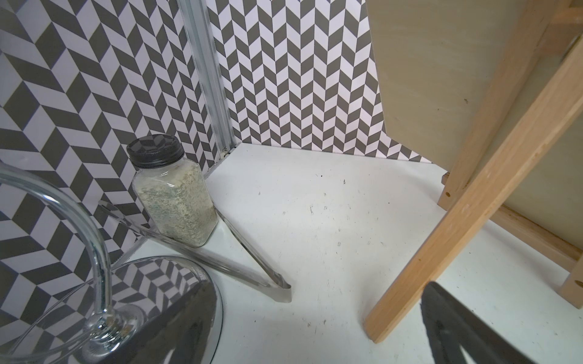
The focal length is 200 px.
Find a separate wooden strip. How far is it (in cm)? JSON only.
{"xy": [442, 243], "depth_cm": 13.9}
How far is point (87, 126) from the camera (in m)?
0.257
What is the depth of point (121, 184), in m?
0.305
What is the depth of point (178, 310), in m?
0.072
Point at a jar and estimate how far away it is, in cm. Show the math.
Pixel: (168, 185)
Endpoints: (142, 203), (203, 178)
Size in the image = sqrt((203 - 142)^2 + (203 - 178)^2) = 66 px
Real size: about 7.5 cm
Distance from the camera = focal length * real size / size in the image = 200 * 7.5 / 66 = 22.7 cm
